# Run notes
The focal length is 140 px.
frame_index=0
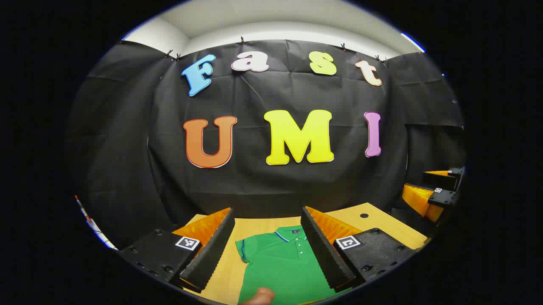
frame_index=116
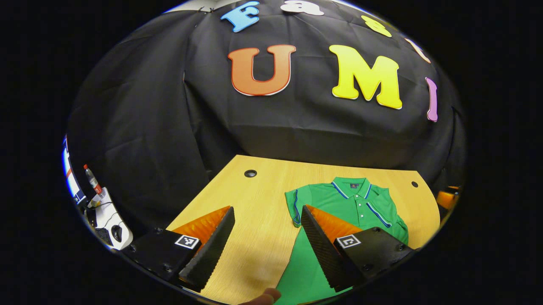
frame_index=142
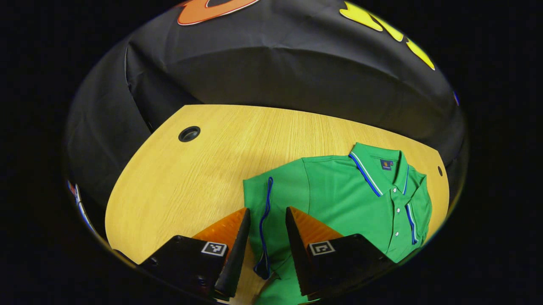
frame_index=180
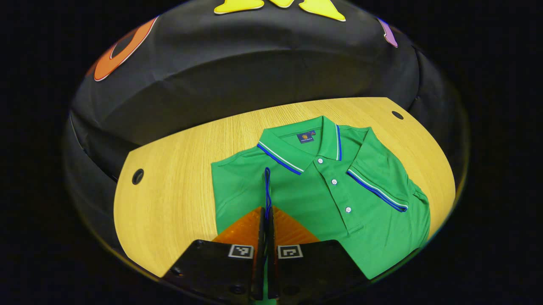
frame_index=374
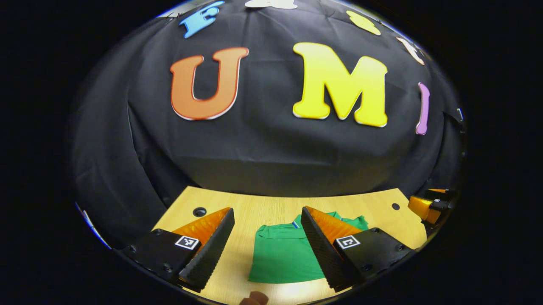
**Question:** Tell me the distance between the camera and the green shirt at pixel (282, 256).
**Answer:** About 26.6 centimeters.

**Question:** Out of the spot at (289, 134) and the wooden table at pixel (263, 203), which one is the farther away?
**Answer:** The wooden table at pixel (263, 203).

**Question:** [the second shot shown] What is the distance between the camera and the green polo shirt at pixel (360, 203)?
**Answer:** About 35.6 centimeters.

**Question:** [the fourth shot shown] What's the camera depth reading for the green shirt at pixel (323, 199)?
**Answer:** About 17.2 centimeters.

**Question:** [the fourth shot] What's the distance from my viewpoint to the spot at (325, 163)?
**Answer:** About 20.9 centimeters.

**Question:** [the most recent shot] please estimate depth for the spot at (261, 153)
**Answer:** About 42.8 centimeters.

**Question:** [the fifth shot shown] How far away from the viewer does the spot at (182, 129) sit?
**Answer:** About 40.4 centimeters.

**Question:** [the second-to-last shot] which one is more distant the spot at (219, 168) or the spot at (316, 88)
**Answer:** The spot at (316, 88).

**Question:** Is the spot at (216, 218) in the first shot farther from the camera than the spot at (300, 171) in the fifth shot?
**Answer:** No.

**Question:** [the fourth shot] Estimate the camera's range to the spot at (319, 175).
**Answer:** About 19.8 centimeters.

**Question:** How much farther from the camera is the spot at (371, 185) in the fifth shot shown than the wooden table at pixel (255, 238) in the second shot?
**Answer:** 17.0 centimeters.

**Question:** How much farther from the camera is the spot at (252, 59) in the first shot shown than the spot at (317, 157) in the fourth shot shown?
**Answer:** 38.2 centimeters.

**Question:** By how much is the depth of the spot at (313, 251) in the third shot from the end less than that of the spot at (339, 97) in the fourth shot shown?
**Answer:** 30.4 centimeters.

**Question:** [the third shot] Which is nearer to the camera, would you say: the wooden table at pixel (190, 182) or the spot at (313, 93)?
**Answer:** The wooden table at pixel (190, 182).

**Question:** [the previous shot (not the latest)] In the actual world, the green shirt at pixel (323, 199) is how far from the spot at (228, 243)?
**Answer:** About 14.3 centimeters.

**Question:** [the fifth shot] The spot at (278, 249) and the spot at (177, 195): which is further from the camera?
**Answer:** The spot at (177, 195).

